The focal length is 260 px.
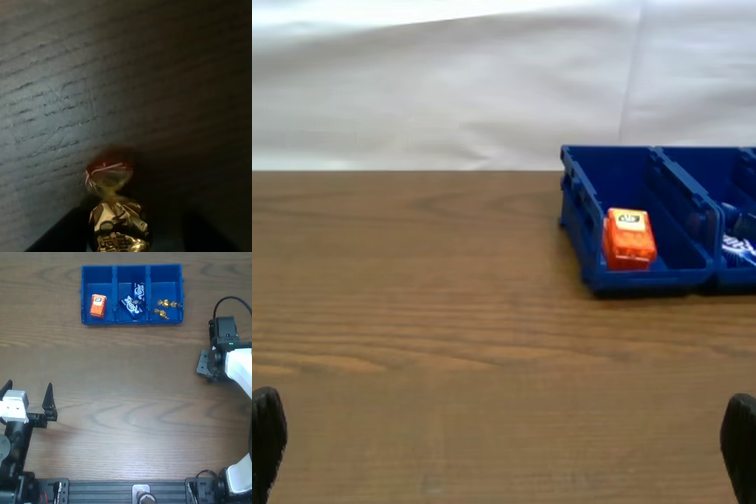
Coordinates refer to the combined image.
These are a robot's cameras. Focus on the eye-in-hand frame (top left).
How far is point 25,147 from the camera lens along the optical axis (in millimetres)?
92

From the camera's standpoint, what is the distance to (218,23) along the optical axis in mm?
85

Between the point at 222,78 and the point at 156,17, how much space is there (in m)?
0.030

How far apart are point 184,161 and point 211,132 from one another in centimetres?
1.4

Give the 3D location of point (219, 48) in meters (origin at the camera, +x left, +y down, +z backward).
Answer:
(-0.032, -0.026, -0.086)

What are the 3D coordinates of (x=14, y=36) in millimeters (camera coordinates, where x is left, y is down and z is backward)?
(36, -29, -86)

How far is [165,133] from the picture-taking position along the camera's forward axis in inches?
3.59

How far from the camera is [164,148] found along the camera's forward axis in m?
0.092

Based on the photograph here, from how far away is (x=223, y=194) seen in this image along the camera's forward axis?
95mm

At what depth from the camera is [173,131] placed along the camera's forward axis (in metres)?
0.091

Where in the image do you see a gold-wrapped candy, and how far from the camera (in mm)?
(117,225), 81 mm

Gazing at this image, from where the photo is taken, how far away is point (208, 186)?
94 millimetres

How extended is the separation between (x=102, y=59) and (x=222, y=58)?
4.1 centimetres

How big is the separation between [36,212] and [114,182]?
3.3cm

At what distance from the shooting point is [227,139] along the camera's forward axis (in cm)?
9.1
